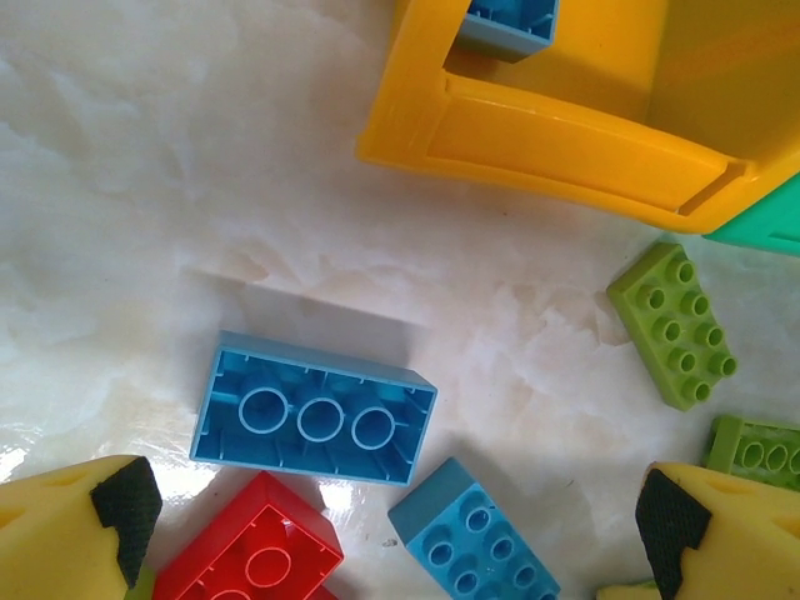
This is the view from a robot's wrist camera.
Looking at the gripper, is the blue lego @ <293, 409> off to its left or its right?

left

Looking at the gripper, is the small green lego @ <663, 305> off to its left or its right?

right

Looking at the gripper, is the red lego @ <268, 549> off to its left or its right?

left

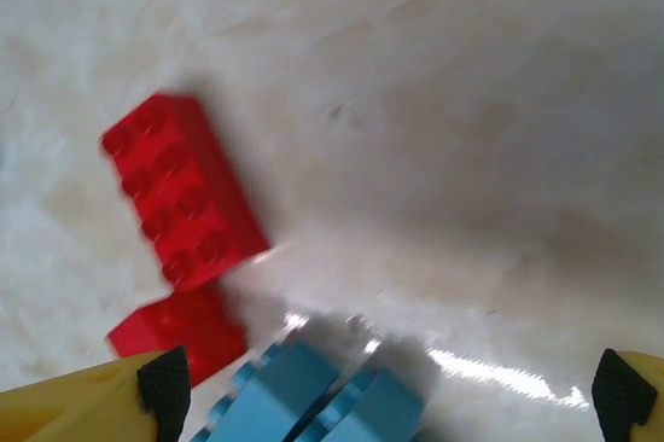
Looking at the gripper, is the blue brick @ <278, 389> off to its left or its right?

left

